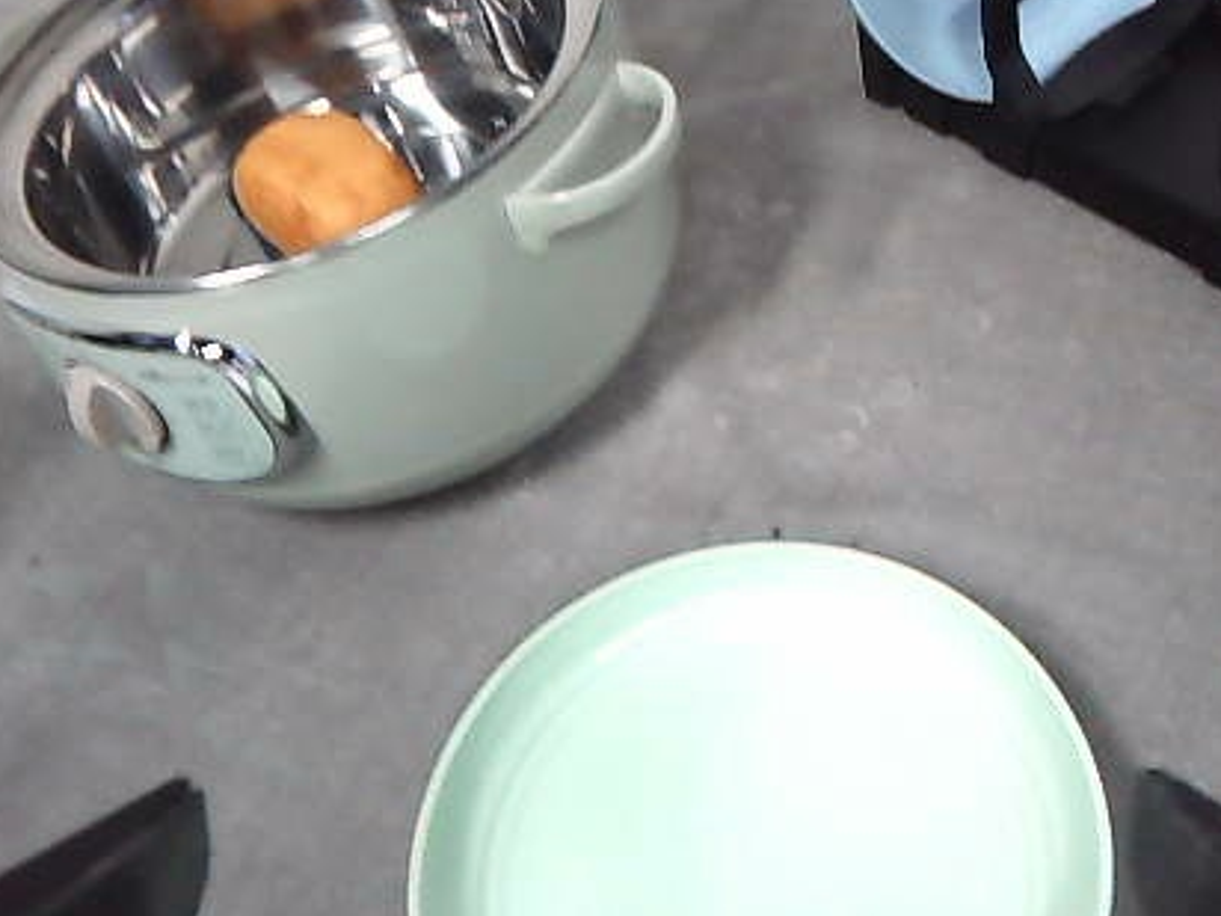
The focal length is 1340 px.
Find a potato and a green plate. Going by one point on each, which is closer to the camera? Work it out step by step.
Potato: pixel (324, 179), depth ≈ 48.8 cm
Green plate: pixel (763, 873), depth ≈ 39.5 cm
Comparison: 39.5 < 48.8
Closer: green plate
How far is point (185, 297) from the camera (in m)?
0.409
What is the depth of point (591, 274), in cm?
45.6
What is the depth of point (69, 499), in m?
0.556
